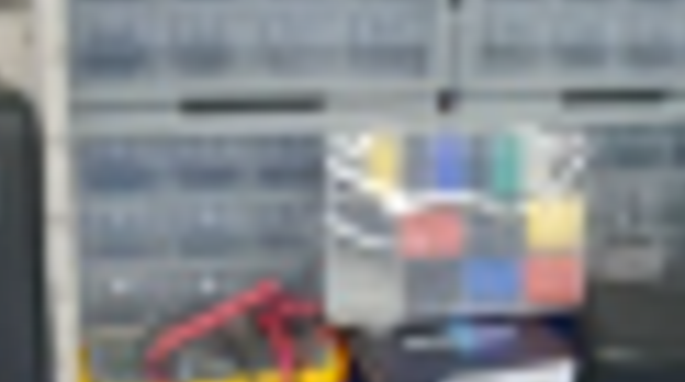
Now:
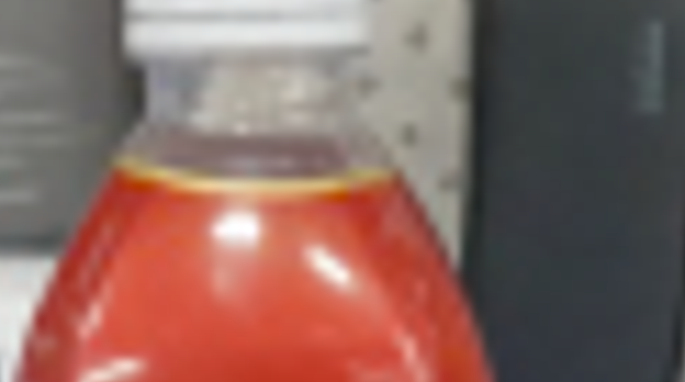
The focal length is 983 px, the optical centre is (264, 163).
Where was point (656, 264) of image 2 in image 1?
[12, 320]
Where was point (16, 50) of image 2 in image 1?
out of view
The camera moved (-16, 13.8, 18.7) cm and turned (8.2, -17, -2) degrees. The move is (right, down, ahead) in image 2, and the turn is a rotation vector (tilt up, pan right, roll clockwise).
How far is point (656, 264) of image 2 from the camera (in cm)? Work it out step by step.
Same point in image 1: (12, 320)
Lens distortion: too large to triangulate
Estimated depth ≈ 41.3 cm
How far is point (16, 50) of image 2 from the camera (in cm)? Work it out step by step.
Same point in image 1: out of view, so can't triangulate
Estimated depth ≈ 47.1 cm
